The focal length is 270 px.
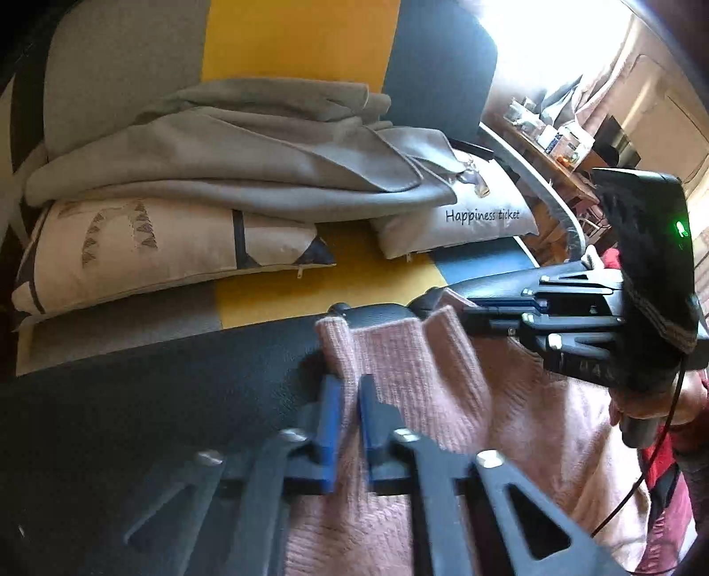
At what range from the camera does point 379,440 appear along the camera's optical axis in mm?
81

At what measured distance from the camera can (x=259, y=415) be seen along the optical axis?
0.134m

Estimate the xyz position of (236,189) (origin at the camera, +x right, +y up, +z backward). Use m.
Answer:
(-0.140, 0.148, -0.301)

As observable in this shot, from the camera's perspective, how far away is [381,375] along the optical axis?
0.136 m

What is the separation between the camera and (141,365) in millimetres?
127

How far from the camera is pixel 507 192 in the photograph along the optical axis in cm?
55.2

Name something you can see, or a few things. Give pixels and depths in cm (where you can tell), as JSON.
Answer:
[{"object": "lettered cushion", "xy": [465, 217], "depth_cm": 47.8}, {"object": "cluttered table", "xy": [550, 137], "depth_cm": 77.2}, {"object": "grey cloth", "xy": [243, 150], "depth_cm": 29.7}, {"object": "patterned cushion", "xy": [133, 247], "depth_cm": 23.6}, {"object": "sofa", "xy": [301, 36]}, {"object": "pink sweater", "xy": [443, 399], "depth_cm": 13.5}]

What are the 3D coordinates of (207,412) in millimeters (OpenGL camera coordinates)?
(-76, -57, -127)

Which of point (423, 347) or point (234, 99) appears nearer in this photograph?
point (423, 347)

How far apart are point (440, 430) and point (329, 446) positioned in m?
0.076

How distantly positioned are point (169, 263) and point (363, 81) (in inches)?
20.58

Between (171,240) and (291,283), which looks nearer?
(171,240)

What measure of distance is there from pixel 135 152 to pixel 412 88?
594 mm

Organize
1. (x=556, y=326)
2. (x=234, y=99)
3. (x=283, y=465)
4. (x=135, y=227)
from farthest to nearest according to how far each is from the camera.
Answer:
1. (x=234, y=99)
2. (x=135, y=227)
3. (x=556, y=326)
4. (x=283, y=465)

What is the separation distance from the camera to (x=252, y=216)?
0.313 metres

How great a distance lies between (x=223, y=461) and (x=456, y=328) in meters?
0.131

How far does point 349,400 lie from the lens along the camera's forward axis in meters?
0.117

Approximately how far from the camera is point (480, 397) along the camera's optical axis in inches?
5.39
